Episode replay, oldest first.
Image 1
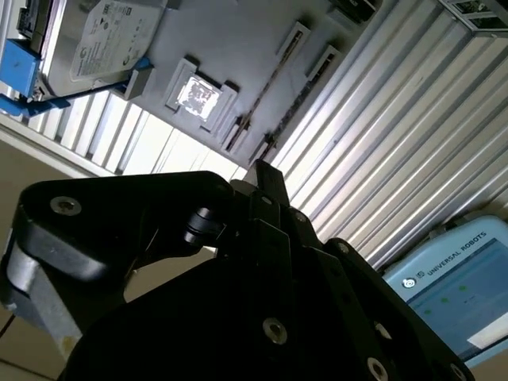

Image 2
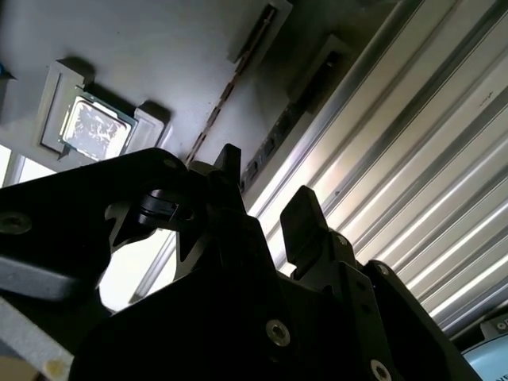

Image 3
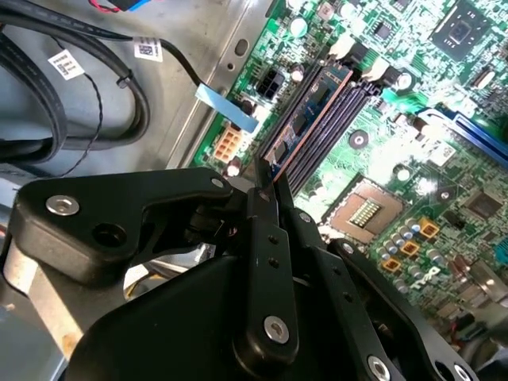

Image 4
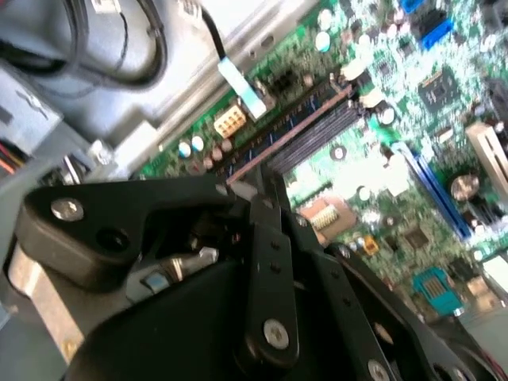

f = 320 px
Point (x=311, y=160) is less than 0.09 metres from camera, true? No.
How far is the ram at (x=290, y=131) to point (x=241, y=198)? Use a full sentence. The distance from the ram at (x=290, y=131) to point (x=241, y=198) is 0.069 metres.
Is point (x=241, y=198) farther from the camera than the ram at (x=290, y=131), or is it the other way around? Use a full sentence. Given point (x=241, y=198) and the ram at (x=290, y=131), the farther one from the lens is the ram at (x=290, y=131).
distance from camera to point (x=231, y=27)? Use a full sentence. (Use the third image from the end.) Judging by eye, point (x=231, y=27) is 0.159 metres from the camera.
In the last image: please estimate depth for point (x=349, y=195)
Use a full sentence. The camera is separated from point (x=349, y=195) by 0.234 metres.
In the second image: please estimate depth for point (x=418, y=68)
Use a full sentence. The depth at point (x=418, y=68) is 0.175 metres.
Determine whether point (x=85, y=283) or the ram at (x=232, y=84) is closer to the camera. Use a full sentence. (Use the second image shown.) Of point (x=85, y=283) and the ram at (x=232, y=84), the camera is closer to point (x=85, y=283).
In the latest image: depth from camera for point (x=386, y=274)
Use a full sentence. The distance between the lens and point (x=386, y=274) is 0.273 metres.
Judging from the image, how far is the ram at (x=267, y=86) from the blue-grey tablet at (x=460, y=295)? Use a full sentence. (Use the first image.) The distance separating the ram at (x=267, y=86) and the blue-grey tablet at (x=460, y=295) is roughly 0.352 metres.
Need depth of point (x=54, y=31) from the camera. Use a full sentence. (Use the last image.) Point (x=54, y=31) sits 0.186 metres from the camera.
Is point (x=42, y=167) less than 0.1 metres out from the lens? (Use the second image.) No.
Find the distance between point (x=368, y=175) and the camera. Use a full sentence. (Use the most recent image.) Point (x=368, y=175) appears at a camera distance of 0.226 metres.
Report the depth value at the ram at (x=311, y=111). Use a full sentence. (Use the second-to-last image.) The estimated depth of the ram at (x=311, y=111) from the camera is 0.163 metres.
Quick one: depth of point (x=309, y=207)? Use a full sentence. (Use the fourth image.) Along the camera's viewing axis, point (x=309, y=207) is 0.237 metres out.
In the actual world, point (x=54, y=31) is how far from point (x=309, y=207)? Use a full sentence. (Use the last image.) Measured in 3D, the distance from point (x=54, y=31) to point (x=309, y=207) is 0.201 metres.
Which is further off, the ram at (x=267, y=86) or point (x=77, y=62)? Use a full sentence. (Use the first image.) From the camera's viewpoint, the farther of the ram at (x=267, y=86) and point (x=77, y=62) is the ram at (x=267, y=86).
